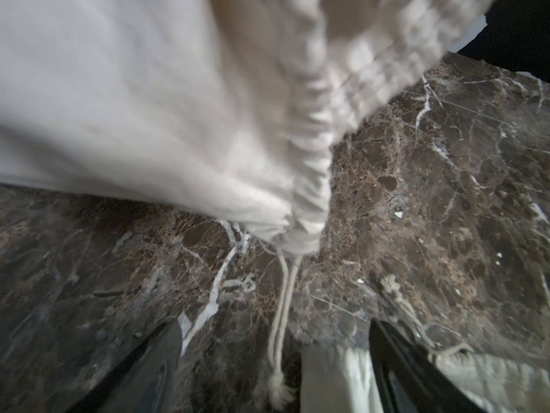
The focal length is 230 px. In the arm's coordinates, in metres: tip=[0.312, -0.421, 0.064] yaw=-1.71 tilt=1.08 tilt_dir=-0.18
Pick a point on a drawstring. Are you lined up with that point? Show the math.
Drawstring: at (280, 393)
Where the gripper would land if lowered vertically: (267, 343)
Gap right in the image ≈ 0.008 m
Gap up in the image ≈ -0.021 m
Image right, in the arm's axes = (cos(yaw), sin(yaw)) = (cos(-1.71), sin(-1.71)) = (-0.139, -0.990)
Image up, in the arm's axes = (-sin(yaw), cos(yaw)) = (0.990, -0.139)
Move = gap right × image right + gap up × image up = 0.008 × (-0.139, -0.990) + (-0.021) × (0.990, -0.139) = (-0.022, -0.005) m
Goal = tip + move = (0.312, -0.421) + (-0.022, -0.005) = (0.290, -0.426) m
Distance to move = √((-0.022)² + (-0.005)²) = 0.023 m
Lined up (within 0.02 m)? 0.023 ≥ 0.02, so no
